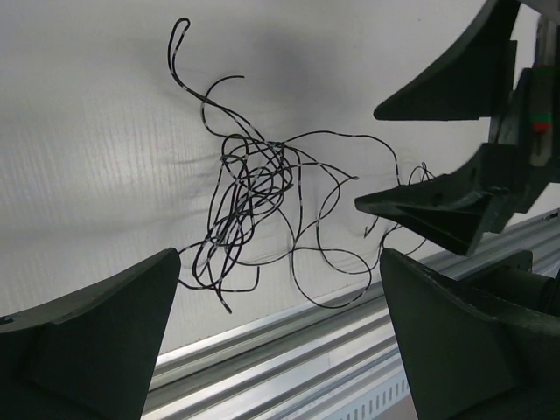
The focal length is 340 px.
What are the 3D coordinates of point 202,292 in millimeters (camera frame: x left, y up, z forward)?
(52, -55, 261)

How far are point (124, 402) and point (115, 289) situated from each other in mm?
34

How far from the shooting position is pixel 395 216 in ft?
0.70

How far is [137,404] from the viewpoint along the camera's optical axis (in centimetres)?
11.0

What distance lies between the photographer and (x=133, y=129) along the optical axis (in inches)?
8.69

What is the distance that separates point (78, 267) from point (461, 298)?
0.21 meters

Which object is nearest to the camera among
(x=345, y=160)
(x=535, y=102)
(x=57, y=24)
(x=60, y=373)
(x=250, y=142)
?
(x=60, y=373)

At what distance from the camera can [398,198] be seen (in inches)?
7.87

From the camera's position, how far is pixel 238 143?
0.849 ft

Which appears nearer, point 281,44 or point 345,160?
point 281,44

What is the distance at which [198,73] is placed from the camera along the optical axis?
9.30 inches

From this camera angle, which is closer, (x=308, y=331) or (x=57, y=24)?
(x=57, y=24)

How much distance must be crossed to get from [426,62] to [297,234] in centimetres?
23.9

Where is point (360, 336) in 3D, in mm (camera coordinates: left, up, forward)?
(-97, -124, 361)

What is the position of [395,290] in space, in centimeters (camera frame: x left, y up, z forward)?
(-4.8, -2.7, 12.9)

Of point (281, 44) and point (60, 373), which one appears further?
point (281, 44)

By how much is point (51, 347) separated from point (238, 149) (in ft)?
0.68

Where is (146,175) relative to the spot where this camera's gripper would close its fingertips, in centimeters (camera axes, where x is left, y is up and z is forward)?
(8.1, 4.7, 7.9)

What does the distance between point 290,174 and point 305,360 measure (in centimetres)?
17.8

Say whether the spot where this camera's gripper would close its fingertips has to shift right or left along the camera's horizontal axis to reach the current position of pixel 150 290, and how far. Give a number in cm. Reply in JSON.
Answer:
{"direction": "left", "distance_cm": 4.0}

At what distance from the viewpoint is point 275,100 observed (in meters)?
0.27

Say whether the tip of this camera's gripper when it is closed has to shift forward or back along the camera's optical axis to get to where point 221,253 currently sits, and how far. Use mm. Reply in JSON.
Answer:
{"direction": "forward", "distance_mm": 115}

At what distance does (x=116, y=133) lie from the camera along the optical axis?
21.6 centimetres

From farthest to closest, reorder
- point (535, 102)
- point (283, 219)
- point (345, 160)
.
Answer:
point (345, 160), point (283, 219), point (535, 102)

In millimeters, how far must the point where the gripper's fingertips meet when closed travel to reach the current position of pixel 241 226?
123

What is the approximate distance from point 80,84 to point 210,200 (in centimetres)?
10.8

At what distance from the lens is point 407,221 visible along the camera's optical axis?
0.21 meters
